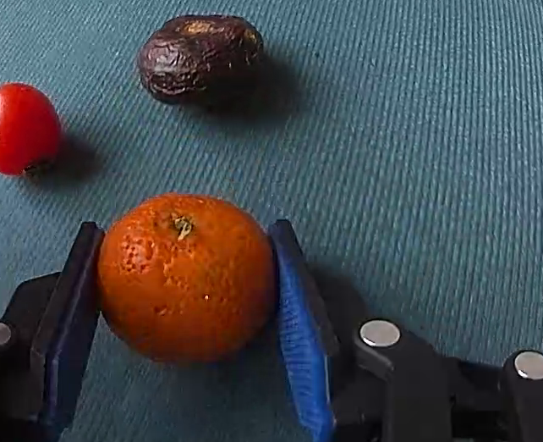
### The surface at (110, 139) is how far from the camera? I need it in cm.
~16.0 centimetres.

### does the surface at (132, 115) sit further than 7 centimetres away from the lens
Yes.

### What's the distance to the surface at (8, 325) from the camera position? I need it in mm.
~81 millimetres.

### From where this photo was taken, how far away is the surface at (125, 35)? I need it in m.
~0.182 metres.

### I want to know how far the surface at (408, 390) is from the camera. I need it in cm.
~7.5 centimetres.

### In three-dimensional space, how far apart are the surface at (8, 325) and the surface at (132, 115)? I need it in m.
~0.099 metres.

